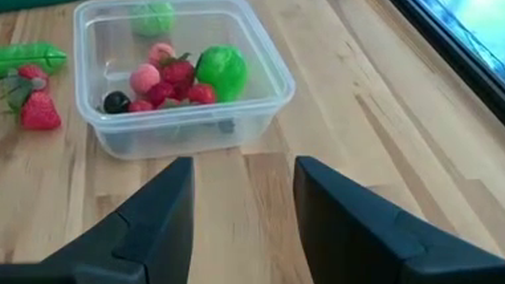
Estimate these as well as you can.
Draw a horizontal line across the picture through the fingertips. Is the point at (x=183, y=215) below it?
Yes.
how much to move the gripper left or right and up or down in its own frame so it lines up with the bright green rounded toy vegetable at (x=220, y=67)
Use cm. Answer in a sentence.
The alignment correction needed for the bright green rounded toy vegetable at (x=220, y=67) in the tool frame is 0.2 centimeters left and 5.1 centimeters down.
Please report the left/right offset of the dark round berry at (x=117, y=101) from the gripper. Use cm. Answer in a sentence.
The lateral move that lines the hand up with the dark round berry at (x=117, y=101) is 9.1 centimeters left.
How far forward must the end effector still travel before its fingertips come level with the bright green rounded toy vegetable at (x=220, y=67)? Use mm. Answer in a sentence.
The axial distance from the jaws to the bright green rounded toy vegetable at (x=220, y=67) is 274 millimeters.
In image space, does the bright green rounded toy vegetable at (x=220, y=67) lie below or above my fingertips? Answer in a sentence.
The bright green rounded toy vegetable at (x=220, y=67) appears above the fingertips in the picture.
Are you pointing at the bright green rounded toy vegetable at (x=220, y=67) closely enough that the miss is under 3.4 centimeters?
No.
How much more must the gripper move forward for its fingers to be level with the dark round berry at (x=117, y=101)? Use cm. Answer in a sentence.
Depth-wise, along the approach, the dark round berry at (x=117, y=101) lies in front of the fingers by 25.2 centimeters.
